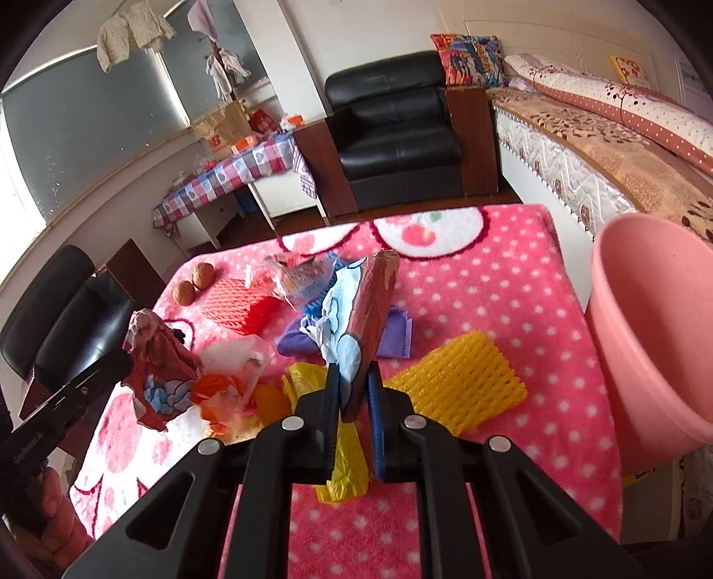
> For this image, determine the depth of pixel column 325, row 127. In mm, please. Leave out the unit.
1068
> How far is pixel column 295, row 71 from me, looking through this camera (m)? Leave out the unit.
1.311
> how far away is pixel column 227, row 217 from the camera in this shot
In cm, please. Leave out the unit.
191.0
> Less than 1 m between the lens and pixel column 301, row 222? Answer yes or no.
no
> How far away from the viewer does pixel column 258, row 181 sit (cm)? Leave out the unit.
140.9
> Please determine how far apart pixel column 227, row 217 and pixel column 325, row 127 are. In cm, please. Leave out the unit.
121.0
